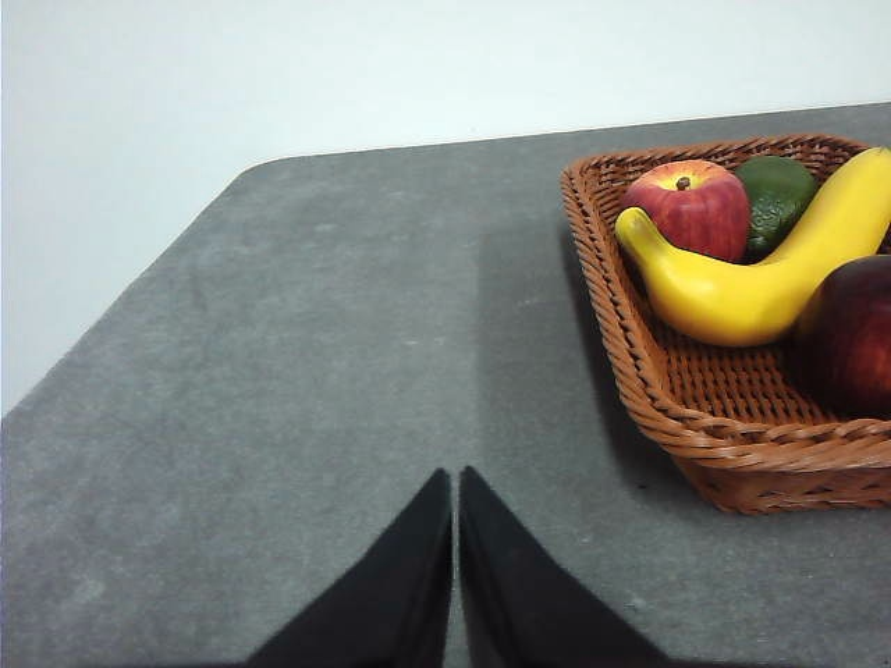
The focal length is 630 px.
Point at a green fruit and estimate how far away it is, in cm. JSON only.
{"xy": [781, 187], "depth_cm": 36.4}
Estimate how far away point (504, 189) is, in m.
0.574
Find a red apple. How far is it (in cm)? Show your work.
Location: (694, 201)
Edges: (631, 186), (749, 220)
Size in pixels = √((749 - 631)² + (220 - 186)²) = 123 px
Actual size ≈ 6.3 cm
Distance = focal length · actual size / size in pixels = 630 · 6.3 / 123 = 32.3 cm
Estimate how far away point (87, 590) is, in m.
0.252
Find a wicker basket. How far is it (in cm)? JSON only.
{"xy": [753, 444], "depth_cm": 20.0}
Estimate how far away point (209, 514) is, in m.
0.279
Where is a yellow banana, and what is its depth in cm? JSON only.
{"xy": [713, 299], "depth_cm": 29.2}
